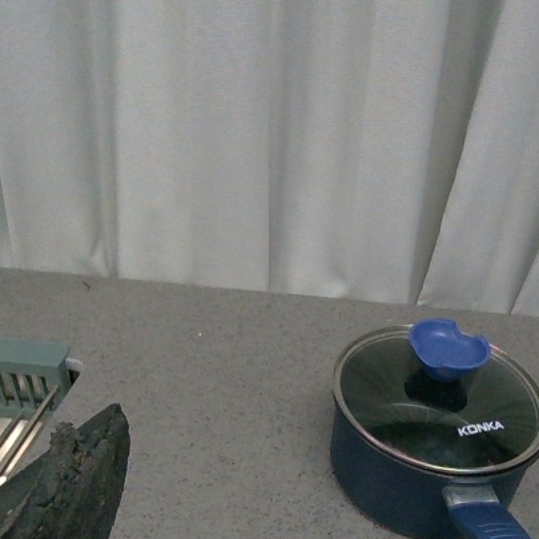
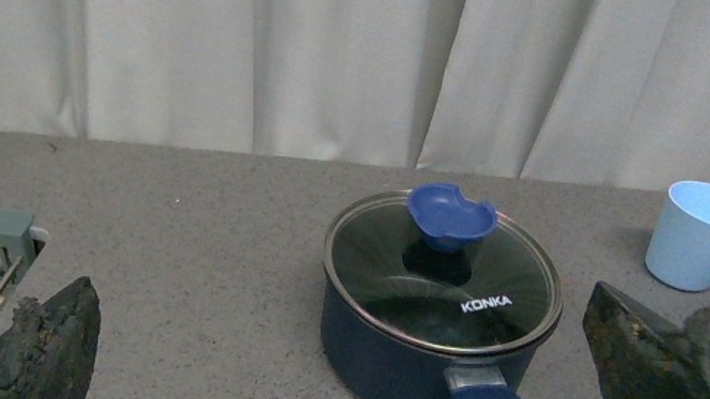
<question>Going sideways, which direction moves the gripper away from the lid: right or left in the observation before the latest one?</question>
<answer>left</answer>
